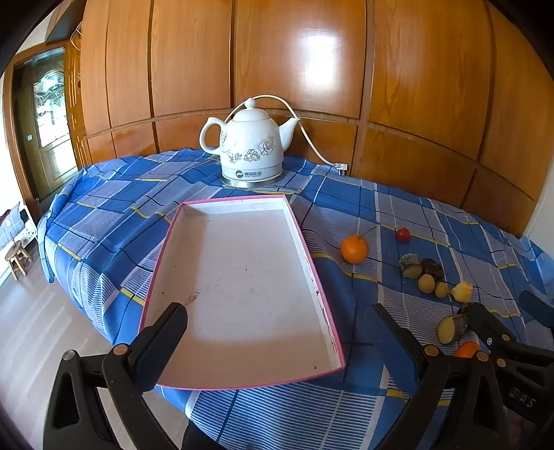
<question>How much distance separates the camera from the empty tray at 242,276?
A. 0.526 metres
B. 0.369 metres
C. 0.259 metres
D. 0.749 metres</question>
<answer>C</answer>
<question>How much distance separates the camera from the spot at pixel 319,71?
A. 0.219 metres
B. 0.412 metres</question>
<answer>B</answer>
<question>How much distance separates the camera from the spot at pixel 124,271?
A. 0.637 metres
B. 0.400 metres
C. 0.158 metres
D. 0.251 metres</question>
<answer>D</answer>
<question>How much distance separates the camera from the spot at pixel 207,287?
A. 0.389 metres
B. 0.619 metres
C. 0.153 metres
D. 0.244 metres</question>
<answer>D</answer>
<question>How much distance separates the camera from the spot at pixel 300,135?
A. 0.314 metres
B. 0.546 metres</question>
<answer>B</answer>
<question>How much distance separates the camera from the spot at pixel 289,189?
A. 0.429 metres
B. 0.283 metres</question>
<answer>A</answer>
